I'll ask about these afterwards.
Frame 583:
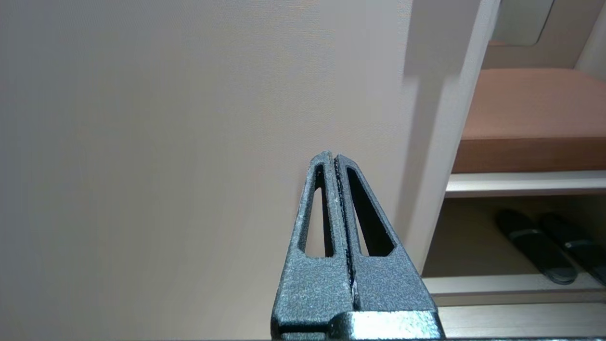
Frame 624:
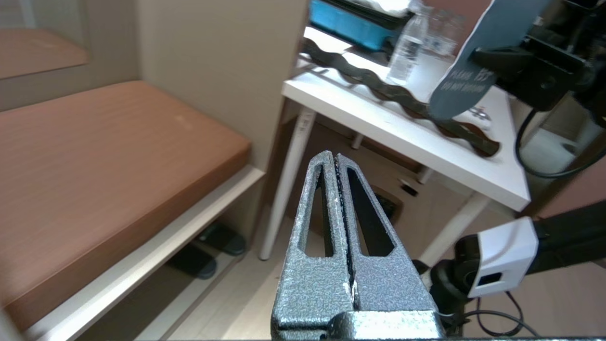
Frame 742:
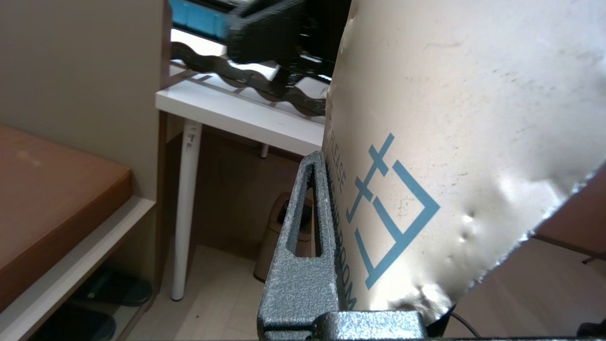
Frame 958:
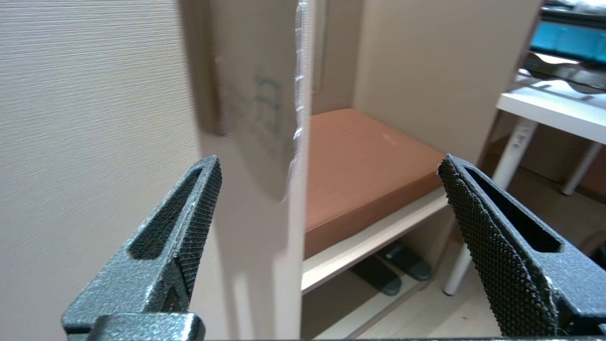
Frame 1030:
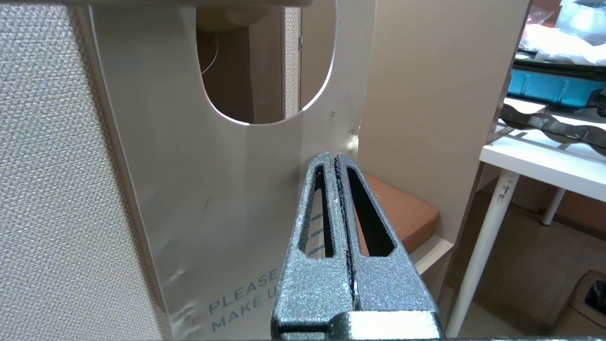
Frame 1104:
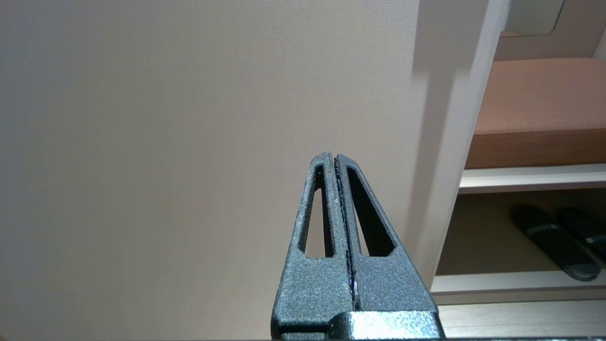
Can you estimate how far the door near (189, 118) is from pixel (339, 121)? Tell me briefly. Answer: Straight line: 20.0 centimetres.
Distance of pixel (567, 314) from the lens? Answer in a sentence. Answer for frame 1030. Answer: That's 87.3 centimetres.
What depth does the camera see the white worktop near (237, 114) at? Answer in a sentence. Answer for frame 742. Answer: Its depth is about 64.8 centimetres.
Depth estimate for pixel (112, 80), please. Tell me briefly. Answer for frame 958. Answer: Close to 17.6 centimetres.
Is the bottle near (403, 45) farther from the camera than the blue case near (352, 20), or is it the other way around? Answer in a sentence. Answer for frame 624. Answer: I'd go with the blue case.
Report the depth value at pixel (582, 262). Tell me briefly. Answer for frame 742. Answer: Estimated at 201.0 centimetres.
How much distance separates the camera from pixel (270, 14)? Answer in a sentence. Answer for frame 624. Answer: I'd estimate 69.7 centimetres.
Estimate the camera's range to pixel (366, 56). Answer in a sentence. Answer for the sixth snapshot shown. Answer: Its depth is about 38.1 centimetres.
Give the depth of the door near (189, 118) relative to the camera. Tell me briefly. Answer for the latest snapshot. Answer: Somewhere near 41.5 centimetres.
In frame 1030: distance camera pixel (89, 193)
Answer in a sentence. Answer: That's 12.0 centimetres.
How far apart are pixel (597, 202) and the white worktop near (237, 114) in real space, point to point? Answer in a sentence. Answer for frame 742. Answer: They're about 226.0 centimetres apart.
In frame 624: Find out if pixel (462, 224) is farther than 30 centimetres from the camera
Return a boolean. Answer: True
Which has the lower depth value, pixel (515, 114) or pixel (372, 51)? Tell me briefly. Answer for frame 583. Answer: Closer: pixel (372, 51)
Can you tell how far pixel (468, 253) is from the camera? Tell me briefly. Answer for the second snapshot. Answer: 51.8 centimetres or so.
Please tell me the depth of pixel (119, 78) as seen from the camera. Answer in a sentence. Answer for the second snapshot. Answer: The depth is 90.9 centimetres.
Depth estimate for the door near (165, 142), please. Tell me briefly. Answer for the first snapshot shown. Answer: 43.0 centimetres, roughly.
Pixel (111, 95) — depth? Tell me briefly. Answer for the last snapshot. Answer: About 39.5 centimetres.
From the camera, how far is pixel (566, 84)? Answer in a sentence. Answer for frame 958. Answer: It's 77.3 centimetres away.
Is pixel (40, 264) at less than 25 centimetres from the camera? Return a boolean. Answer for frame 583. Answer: False
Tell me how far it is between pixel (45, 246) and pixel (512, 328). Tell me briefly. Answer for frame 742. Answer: Close to 164.3 centimetres.
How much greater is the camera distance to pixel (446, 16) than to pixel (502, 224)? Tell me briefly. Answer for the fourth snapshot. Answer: Just about 69.2 centimetres.
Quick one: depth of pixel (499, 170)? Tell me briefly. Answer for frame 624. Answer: Maybe 69.1 centimetres.
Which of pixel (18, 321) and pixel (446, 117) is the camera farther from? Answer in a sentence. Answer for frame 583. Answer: Pixel (18, 321), it's more distant.
